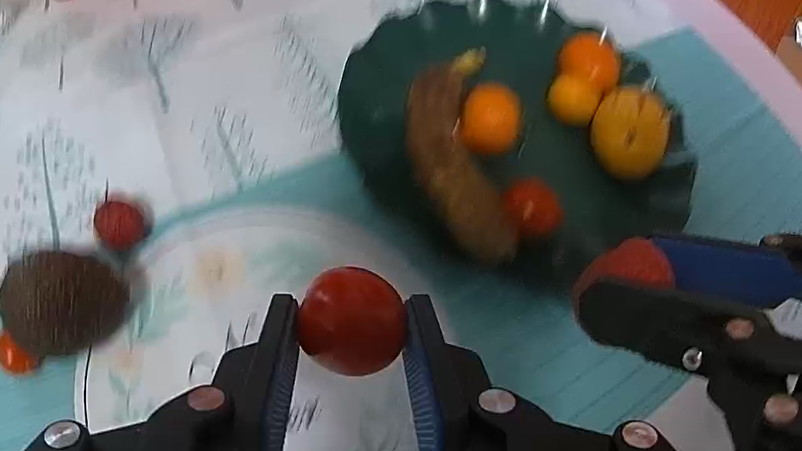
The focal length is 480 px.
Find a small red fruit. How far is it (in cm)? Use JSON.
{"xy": [123, 226], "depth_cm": 24.8}
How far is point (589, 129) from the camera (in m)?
0.291
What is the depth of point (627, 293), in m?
0.103
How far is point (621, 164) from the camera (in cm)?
25.4
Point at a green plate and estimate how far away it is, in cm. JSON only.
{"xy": [524, 36], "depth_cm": 33.6}
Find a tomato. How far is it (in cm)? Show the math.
Location: (352, 317)
Edges: (330, 368), (377, 275)
Size in pixels = sqrt((377 - 330)^2 + (368 - 275)^2) = 104 px
Real size: about 2.5 cm
Depth = focal length * real size / size in pixels = 480 * 2.5 / 104 = 11.5 cm
